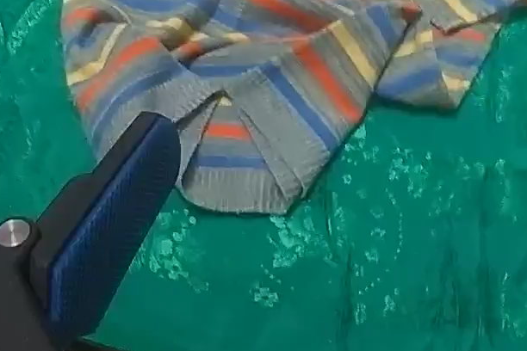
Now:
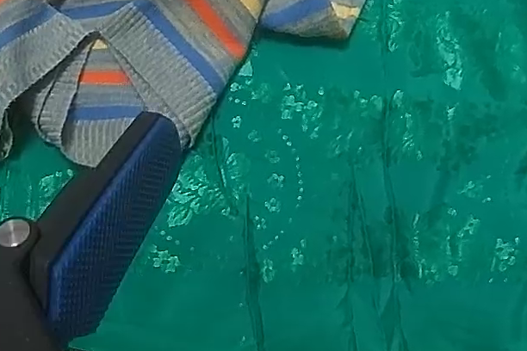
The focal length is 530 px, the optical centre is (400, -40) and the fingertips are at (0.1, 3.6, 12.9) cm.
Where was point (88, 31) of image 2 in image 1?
[215, 89]
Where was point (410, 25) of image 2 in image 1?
[517, 97]
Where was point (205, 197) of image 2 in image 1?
[310, 243]
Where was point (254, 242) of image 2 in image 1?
[351, 287]
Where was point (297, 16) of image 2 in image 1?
[410, 87]
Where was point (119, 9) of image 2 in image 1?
[245, 71]
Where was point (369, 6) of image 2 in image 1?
[480, 79]
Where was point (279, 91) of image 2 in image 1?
[388, 154]
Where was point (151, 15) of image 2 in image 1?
[274, 79]
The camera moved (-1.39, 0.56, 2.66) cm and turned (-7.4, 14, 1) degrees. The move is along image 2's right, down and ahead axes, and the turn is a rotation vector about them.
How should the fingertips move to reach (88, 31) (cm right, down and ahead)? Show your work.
Match in image 1: (215, 89)
Lens distortion: too large to triangulate
Depth by eye ~ 29.1 cm
Right of the camera ~ -19.8 cm
Down from the camera ~ 4.5 cm
From the fingertips = (right, down, depth) - fingertips = (-19.8, 4.5, 29.1) - (0.1, 3.6, 12.9) = (-19.9, 0.9, 16.2) cm
Would the fingertips close on that exact spot? no
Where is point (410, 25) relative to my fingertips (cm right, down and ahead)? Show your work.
Match in image 1: (517, 97)
Lens distortion: too large to triangulate
Depth by eye ~ 37.2 cm
Right of the camera = (x - centre x) * depth / focal length = (410 - 400) * 37.2 / 530 = 0.7 cm
Down from the camera = (y - centre y) * depth / focal length = (25 - (-40)) * 37.2 / 530 = 4.6 cm
From the fingertips = (right, down, depth) - fingertips = (0.7, 4.6, 37.2) - (0.1, 3.6, 12.9) = (0.6, 1.0, 24.3) cm
Would the fingertips close on that exact spot? no
